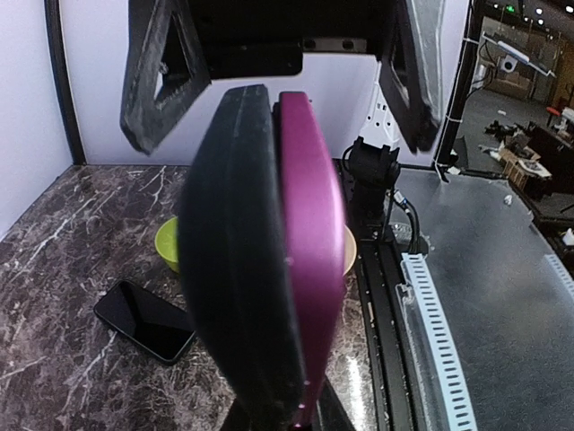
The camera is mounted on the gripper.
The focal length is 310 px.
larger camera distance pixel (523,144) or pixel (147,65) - Pixel (523,144).
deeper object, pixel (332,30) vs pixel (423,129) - Pixel (332,30).
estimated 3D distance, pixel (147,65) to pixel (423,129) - 3.5 in.
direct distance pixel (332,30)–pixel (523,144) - 147.7 in.
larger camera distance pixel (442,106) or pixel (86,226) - Pixel (86,226).
